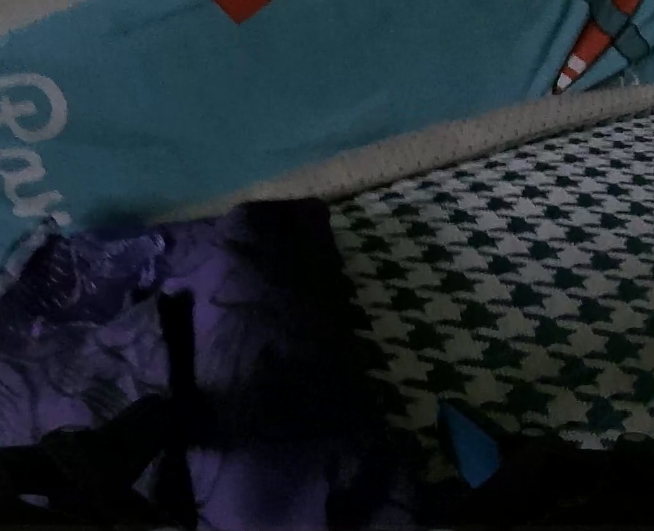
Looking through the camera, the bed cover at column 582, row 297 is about 0.18 m away.
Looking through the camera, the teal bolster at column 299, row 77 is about 0.28 m away.
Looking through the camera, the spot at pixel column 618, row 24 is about 0.31 m away.
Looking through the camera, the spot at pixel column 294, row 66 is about 0.28 m away.
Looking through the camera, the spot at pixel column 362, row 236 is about 0.24 m away.
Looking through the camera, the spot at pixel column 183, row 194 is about 0.29 m away.
